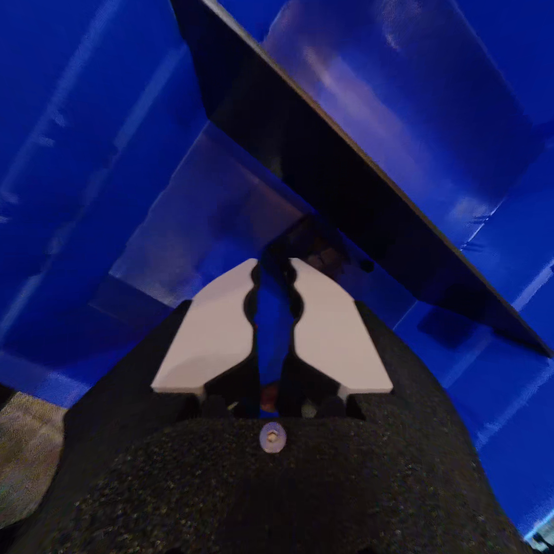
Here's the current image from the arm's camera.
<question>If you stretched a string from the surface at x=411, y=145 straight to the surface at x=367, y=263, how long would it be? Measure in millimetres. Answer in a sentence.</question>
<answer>The straight-line distance between the surface at x=411, y=145 and the surface at x=367, y=263 is 78 mm.</answer>
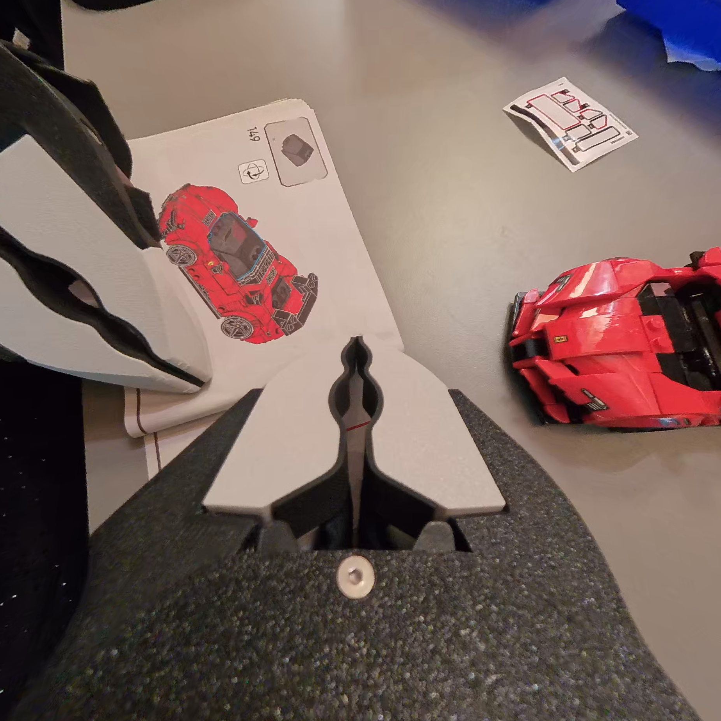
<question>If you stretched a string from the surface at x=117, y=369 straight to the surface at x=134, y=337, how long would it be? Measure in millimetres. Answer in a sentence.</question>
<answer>The straight-line distance between the surface at x=117, y=369 and the surface at x=134, y=337 is 15 mm.</answer>
